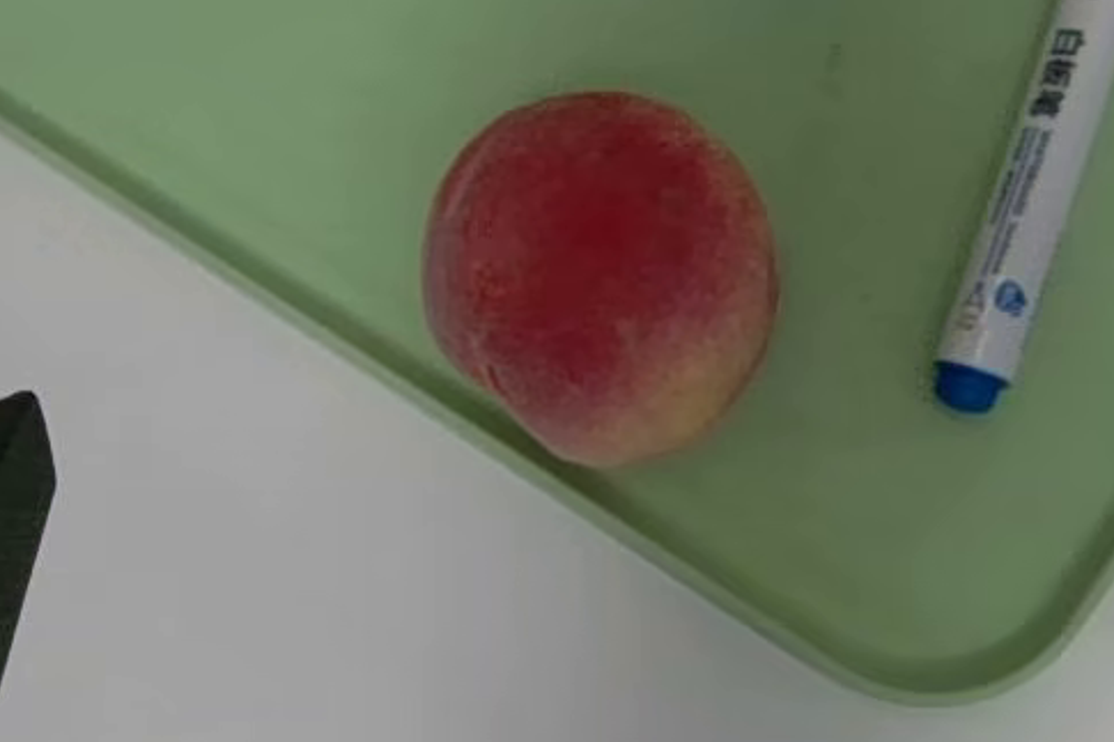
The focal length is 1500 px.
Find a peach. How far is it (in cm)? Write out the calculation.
Position in the image: (600, 263)
Edge pixels: (467, 145), (740, 391)
Span in the image = √((740 − 467)² + (391 − 145)²) = 367 px
Actual span ≈ 7.2 cm
Distance from the camera = focal length × actual span / span in the image = 1500 × 7.2 / 367 = 29.4 cm
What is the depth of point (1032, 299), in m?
0.30
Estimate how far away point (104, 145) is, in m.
0.38
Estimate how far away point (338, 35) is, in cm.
36.5
